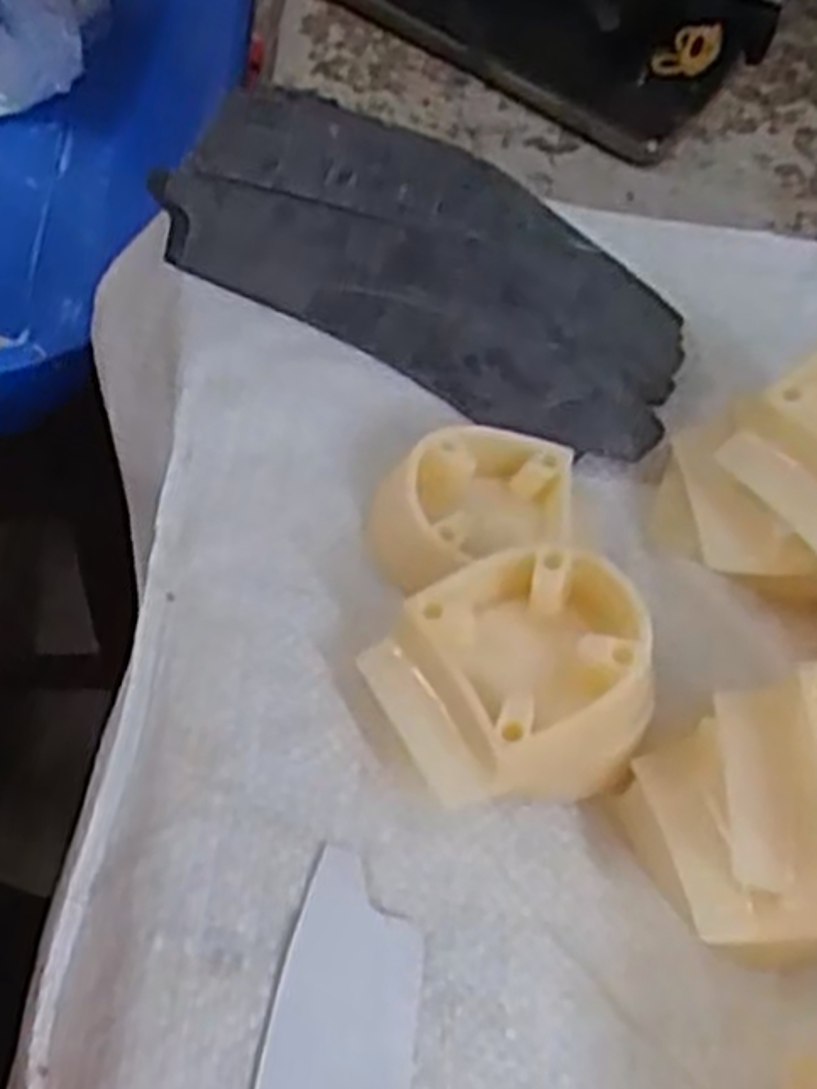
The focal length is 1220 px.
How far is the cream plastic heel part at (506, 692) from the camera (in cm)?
28.7
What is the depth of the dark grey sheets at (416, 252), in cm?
37.4
